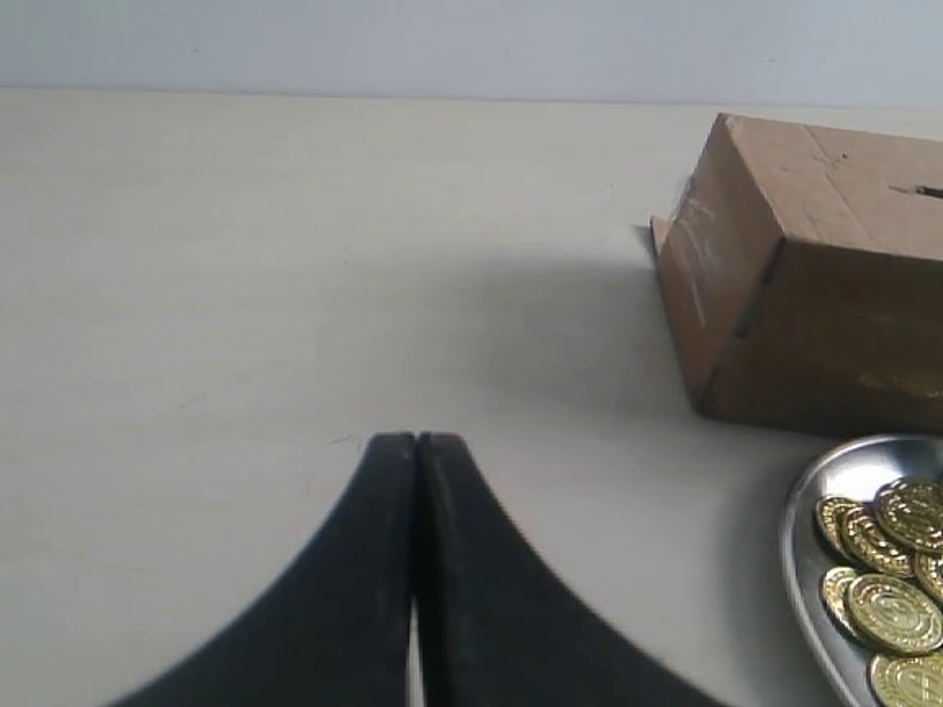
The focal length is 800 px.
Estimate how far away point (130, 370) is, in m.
0.38
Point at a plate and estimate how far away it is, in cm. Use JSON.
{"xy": [857, 468], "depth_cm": 35.9}
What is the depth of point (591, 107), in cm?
70.9
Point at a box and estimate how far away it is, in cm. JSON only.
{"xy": [799, 264], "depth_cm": 33.6}
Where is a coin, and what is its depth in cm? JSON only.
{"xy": [889, 609], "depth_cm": 30.4}
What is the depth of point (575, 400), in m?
0.39
